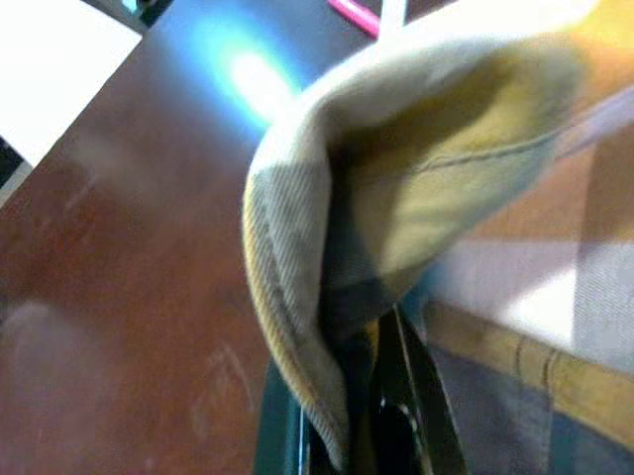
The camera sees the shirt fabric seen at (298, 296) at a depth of 2.3 in.
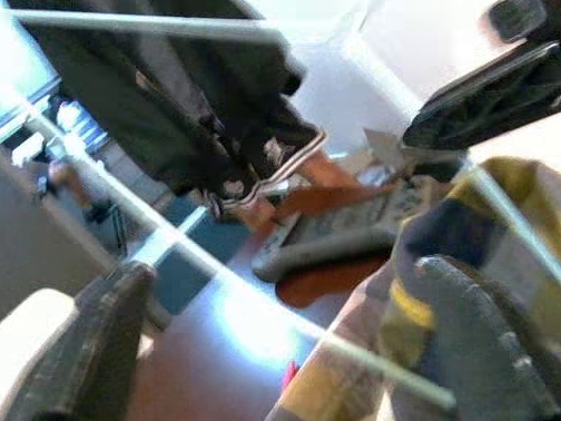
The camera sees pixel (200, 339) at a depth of 22.0 in.
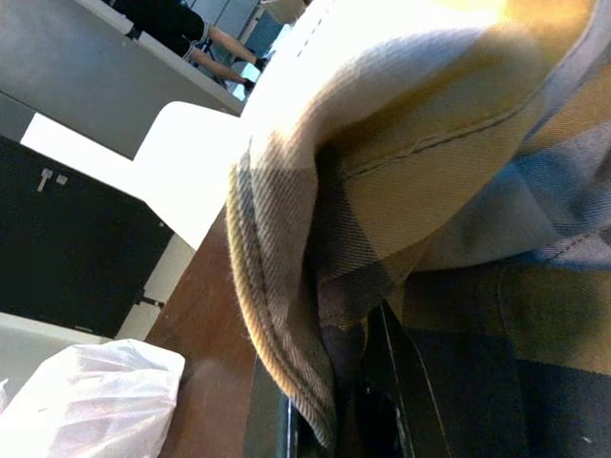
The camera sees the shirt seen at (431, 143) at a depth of 2.3 in.
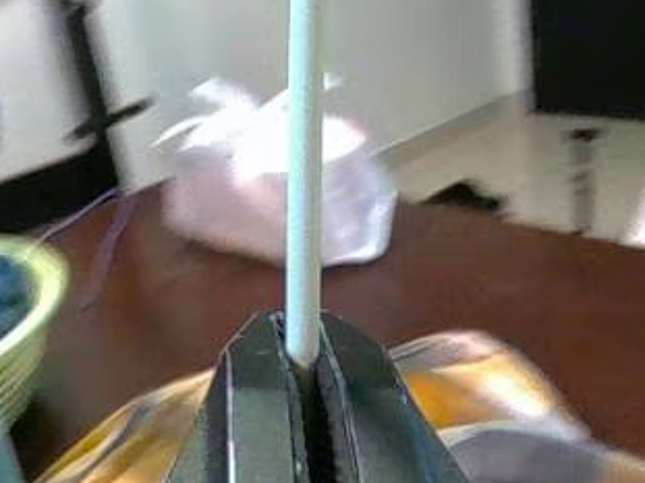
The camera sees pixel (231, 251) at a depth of 33.5 in.
